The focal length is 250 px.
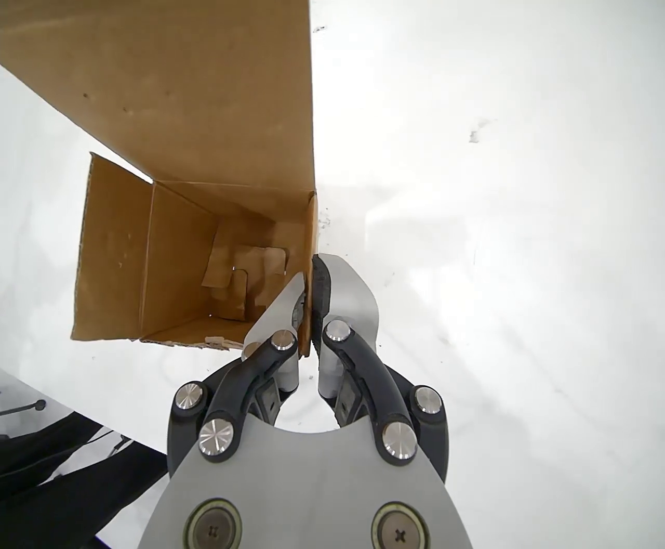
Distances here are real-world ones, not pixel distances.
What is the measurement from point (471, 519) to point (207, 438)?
280 millimetres

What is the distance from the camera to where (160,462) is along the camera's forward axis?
0.724 metres

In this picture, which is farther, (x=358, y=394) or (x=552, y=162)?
(x=552, y=162)

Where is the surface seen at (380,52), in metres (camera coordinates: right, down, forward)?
(0.054, -0.179, 0.194)

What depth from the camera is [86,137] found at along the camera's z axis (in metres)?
0.265

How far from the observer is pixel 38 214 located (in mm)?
289

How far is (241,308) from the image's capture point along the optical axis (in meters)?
0.221

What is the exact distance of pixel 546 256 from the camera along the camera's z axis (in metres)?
0.174

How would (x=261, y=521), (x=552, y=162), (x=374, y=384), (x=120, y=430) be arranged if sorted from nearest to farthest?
(x=261, y=521) < (x=374, y=384) < (x=552, y=162) < (x=120, y=430)

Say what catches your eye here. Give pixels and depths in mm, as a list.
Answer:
- carton [171, 171]: 141 mm

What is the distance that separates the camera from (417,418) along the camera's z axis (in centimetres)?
6.5

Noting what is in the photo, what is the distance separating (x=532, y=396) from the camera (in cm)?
18.1

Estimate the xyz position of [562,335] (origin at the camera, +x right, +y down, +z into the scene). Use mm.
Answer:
(189, 51, 174)

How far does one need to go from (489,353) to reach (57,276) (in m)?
0.460

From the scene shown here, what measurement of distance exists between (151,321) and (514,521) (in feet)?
1.117

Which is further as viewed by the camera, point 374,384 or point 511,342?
point 511,342

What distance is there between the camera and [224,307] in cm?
22.6

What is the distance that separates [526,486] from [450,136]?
0.294 metres
